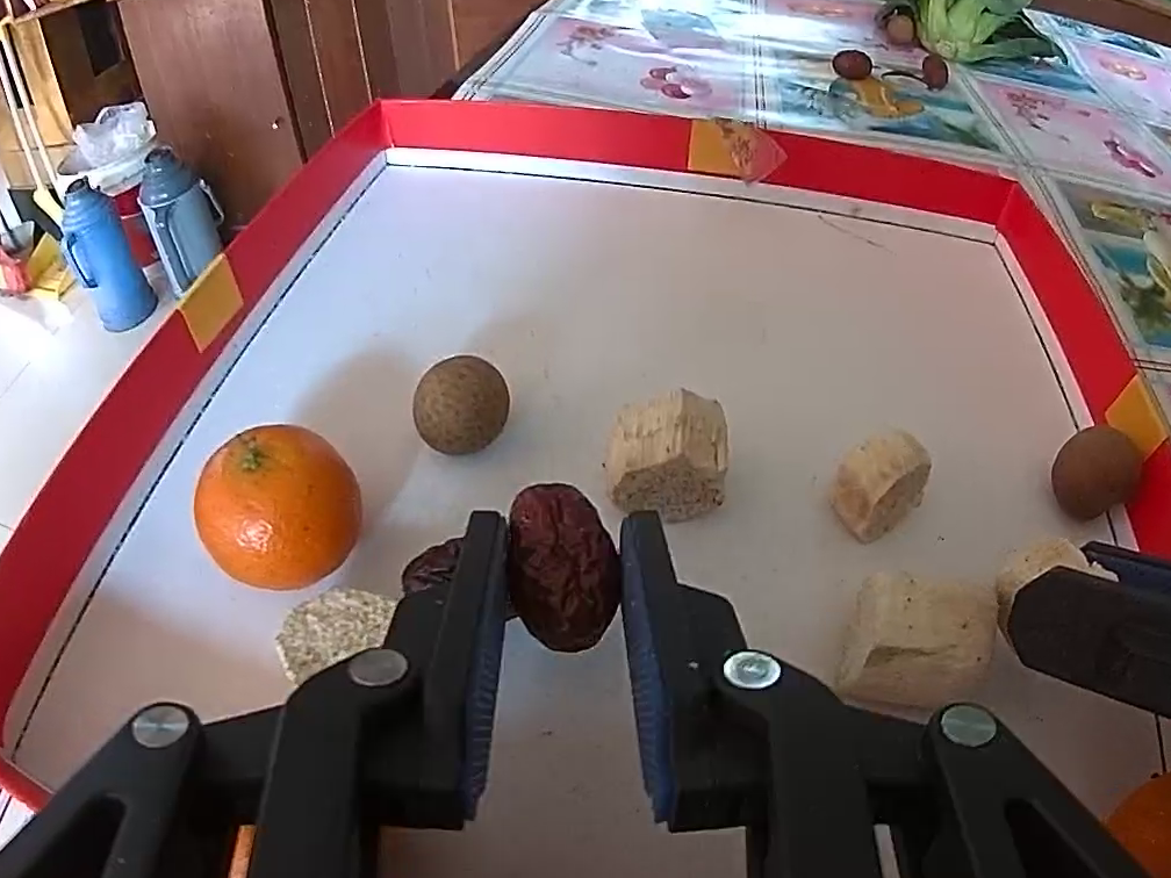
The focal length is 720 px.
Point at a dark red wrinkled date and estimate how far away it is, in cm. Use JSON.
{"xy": [562, 556], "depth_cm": 11.4}
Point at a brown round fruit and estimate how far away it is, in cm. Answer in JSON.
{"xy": [459, 404], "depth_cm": 16.0}
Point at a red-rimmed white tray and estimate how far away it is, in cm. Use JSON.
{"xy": [846, 295], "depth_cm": 21.8}
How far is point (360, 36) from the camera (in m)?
1.351
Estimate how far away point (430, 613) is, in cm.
9.2
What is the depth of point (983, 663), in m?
0.105
